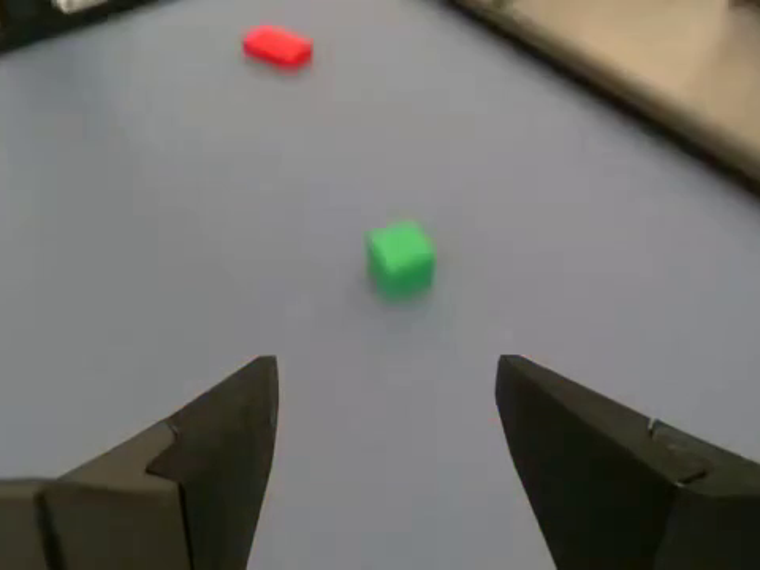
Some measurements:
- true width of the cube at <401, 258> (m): 0.041
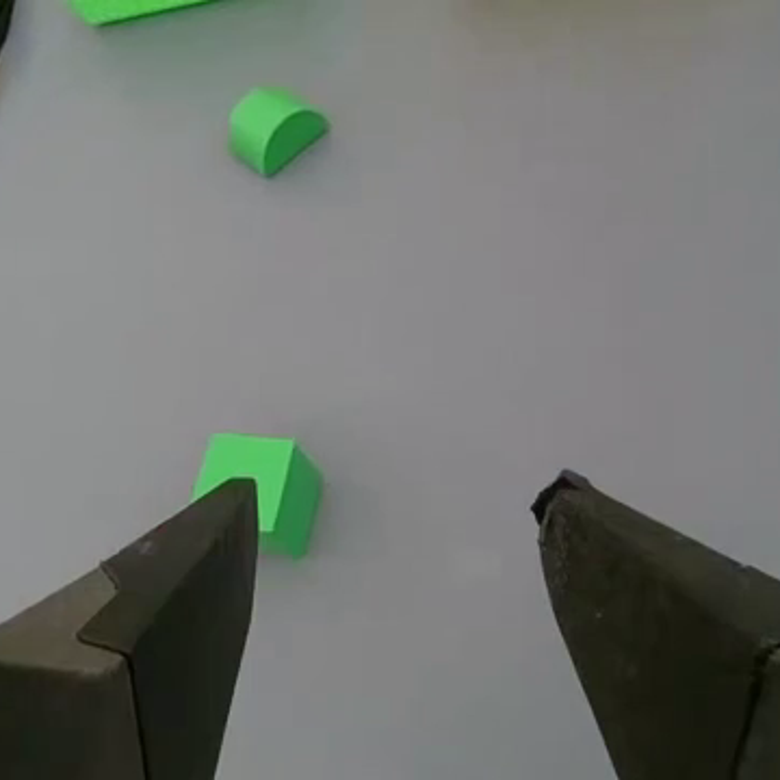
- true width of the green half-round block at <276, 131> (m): 0.036
